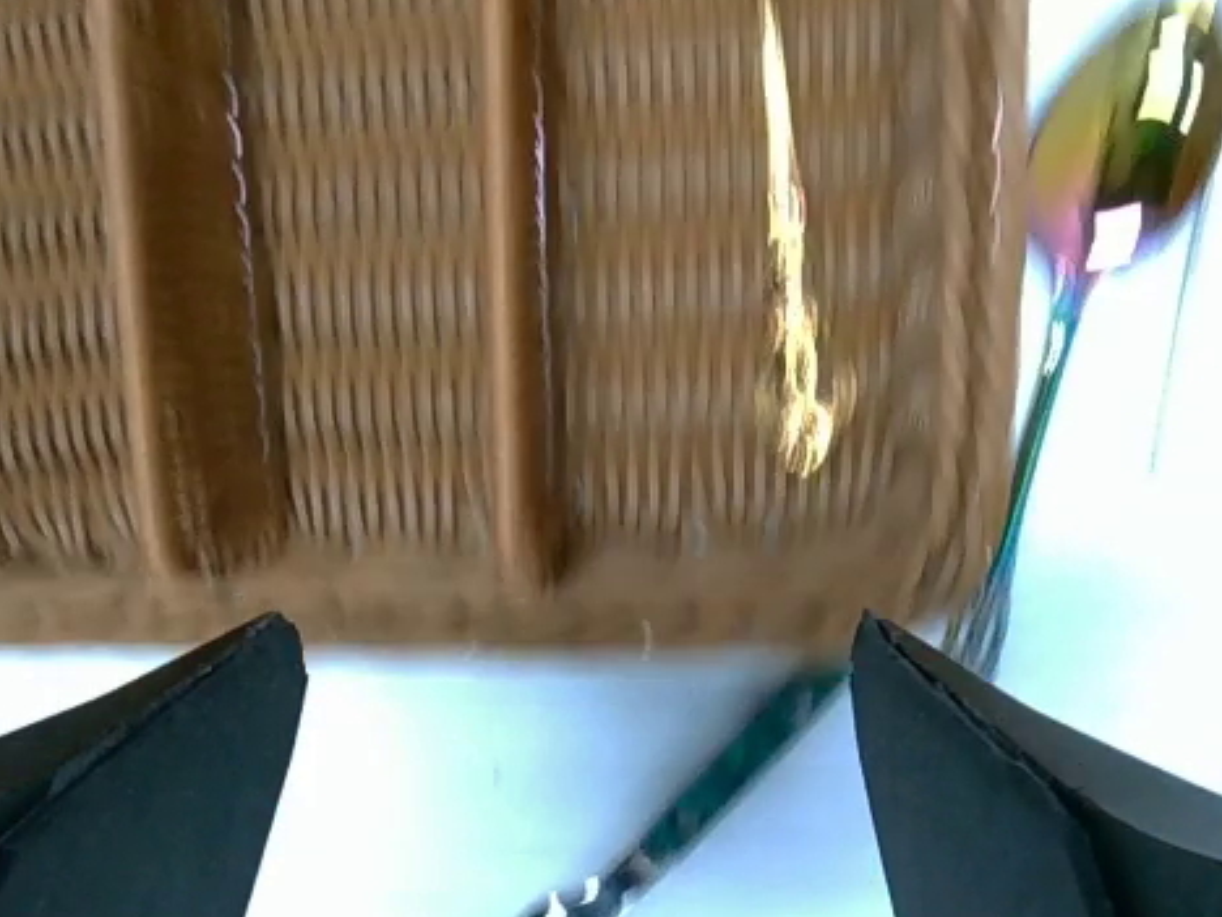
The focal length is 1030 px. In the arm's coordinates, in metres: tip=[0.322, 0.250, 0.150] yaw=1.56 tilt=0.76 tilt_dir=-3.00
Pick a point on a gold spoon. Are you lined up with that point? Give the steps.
Gold spoon: at (1126, 142)
Spot straight below the gripper: (666, 526)
Gap right in the image: about 0.114 m
Gap up in the image: about 0.098 m
Image right, in the arm's axes = (cos(yaw), sin(yaw)) = (cos(1.56), sin(1.56)) = (0.011, 1.000)
Image up, in the arm's axes = (-sin(yaw), cos(yaw)) = (-1.000, 0.011)
Move = gap right * image right + gap up * image up = 0.114 * (0.011, 1.000) + 0.098 * (-1.000, 0.011) = (-0.097, 0.115) m
Goal = tip + move = (0.322, 0.250) + (-0.097, 0.115) = (0.225, 0.365) m
Distance to move = sqrt((-0.097)^2 + 0.115^2) = 0.150 m
Lined up (within 0.02 m)? 0.150 >= 0.02, so no
